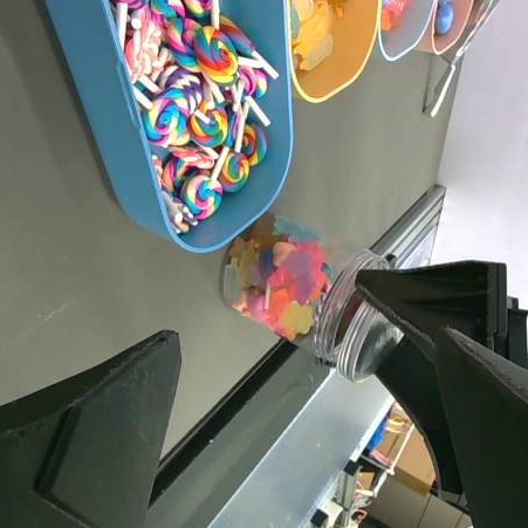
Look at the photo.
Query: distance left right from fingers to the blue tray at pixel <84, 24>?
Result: Should be 3.1in left.
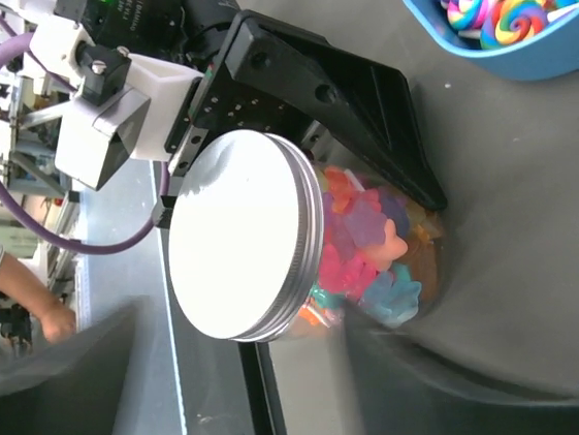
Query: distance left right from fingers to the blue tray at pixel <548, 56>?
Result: Should be 4.4in right.
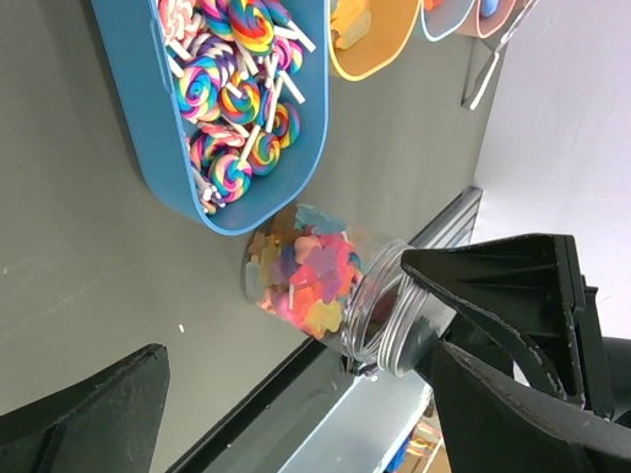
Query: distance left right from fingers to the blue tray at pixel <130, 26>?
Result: Should be 2.4in left.
